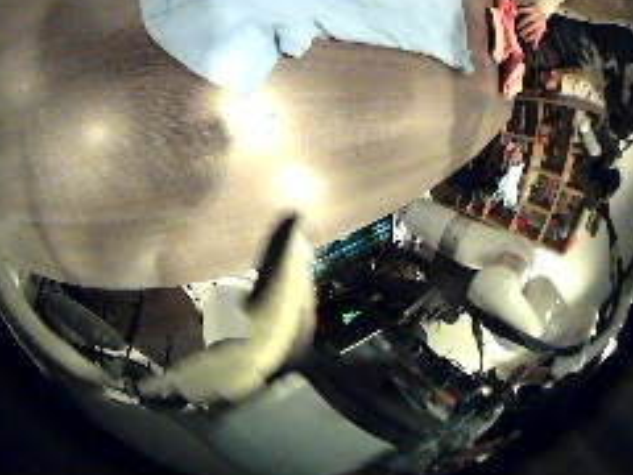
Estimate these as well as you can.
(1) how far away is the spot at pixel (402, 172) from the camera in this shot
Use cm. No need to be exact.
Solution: The distance between the lens and the spot at pixel (402, 172) is 28 cm.
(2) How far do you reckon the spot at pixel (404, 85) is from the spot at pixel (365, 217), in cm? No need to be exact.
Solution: The spot at pixel (404, 85) and the spot at pixel (365, 217) sit about 19 cm from each other.
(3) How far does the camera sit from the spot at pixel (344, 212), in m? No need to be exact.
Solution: The spot at pixel (344, 212) lies at roughly 0.27 m from the camera.
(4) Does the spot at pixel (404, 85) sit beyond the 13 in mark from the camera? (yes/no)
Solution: No
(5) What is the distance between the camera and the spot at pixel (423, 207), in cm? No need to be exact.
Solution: In this image, the depth of the spot at pixel (423, 207) is roughly 44 cm.
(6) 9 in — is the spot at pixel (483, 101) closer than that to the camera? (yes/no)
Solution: No
